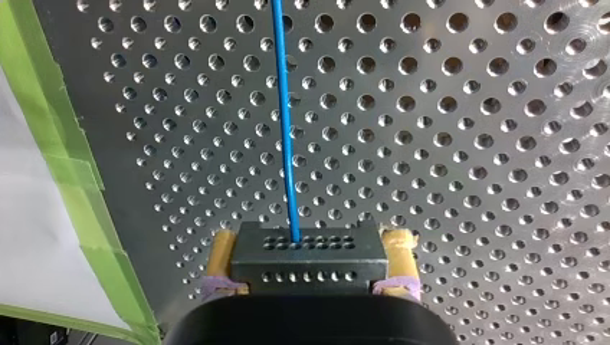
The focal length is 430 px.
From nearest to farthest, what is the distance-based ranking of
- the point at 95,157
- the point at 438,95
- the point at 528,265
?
the point at 438,95 → the point at 528,265 → the point at 95,157

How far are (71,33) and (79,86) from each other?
3.3 centimetres

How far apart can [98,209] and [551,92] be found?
12.10 inches

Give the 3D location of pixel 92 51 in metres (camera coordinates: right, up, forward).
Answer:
(-0.121, 0.076, 0.246)

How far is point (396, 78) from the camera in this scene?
21.4 cm

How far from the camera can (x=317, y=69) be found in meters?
0.22

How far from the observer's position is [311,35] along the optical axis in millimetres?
211

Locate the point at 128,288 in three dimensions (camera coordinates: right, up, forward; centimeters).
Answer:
(-15.9, -9.3, 39.0)

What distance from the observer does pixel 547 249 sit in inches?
10.10

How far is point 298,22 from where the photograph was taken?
0.684 ft

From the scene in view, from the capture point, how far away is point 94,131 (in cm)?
28.3

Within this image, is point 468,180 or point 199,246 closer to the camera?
point 468,180

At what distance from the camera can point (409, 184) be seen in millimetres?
251

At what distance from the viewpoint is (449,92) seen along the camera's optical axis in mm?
212

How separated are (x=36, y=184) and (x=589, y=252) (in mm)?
380

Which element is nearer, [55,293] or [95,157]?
[95,157]

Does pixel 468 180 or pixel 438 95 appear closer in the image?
pixel 438 95

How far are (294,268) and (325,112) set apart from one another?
0.14 meters

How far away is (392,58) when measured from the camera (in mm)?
208

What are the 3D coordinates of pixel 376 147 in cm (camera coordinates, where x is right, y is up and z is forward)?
(3.9, 2.1, 24.0)

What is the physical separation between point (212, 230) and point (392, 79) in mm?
175

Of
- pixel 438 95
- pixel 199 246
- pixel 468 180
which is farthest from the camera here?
pixel 199 246

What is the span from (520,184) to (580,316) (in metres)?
0.12
